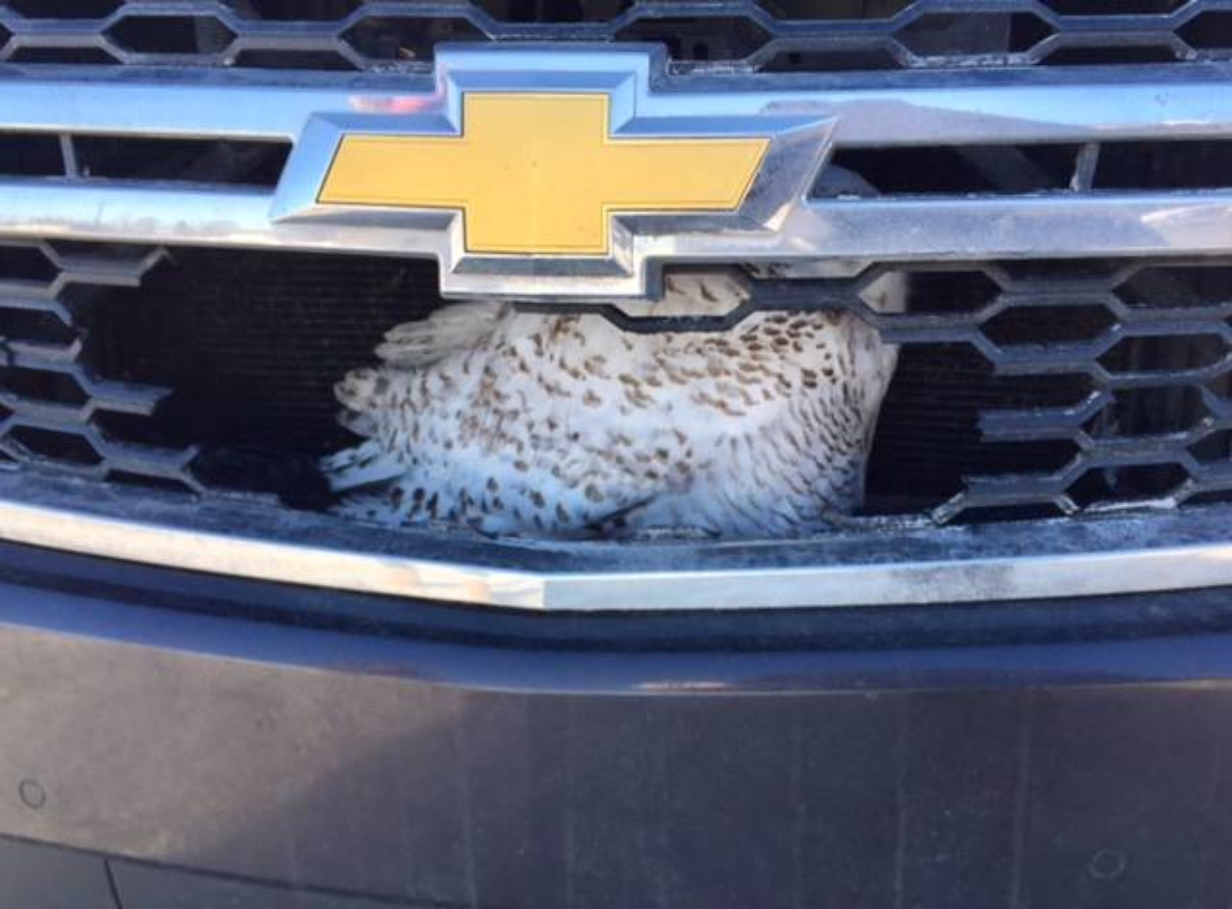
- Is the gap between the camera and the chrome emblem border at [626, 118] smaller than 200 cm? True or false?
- True
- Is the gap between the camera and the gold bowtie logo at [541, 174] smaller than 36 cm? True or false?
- False
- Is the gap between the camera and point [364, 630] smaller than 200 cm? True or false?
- True
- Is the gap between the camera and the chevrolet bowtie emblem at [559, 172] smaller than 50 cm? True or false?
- False
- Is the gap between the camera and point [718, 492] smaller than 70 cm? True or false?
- False
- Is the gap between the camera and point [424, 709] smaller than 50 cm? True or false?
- False
